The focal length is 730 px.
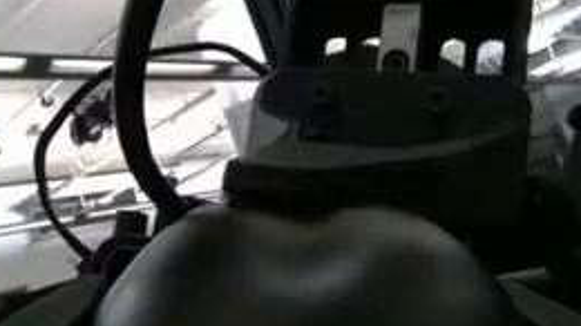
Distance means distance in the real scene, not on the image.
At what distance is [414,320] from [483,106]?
88 millimetres

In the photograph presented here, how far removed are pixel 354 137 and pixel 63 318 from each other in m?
0.090

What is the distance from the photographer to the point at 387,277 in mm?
85

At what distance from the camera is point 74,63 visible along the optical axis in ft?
9.374

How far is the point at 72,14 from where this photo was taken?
10.883 feet

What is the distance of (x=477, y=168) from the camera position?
14.6cm

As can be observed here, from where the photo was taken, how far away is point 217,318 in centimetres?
8.2

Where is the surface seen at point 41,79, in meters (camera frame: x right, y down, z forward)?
(-0.977, -0.327, 2.776)

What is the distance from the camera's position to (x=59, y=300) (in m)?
0.093

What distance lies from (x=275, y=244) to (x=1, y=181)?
498.3cm

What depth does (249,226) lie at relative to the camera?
0.092 metres

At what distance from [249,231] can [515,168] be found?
0.259ft

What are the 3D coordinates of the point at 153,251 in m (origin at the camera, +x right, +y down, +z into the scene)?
(-0.018, 0.012, 0.093)

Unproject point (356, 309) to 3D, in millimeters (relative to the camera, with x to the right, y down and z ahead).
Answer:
(7, 16, 82)

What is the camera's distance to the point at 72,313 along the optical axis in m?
0.088

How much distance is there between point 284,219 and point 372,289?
1.6 cm

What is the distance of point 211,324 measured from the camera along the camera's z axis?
81mm
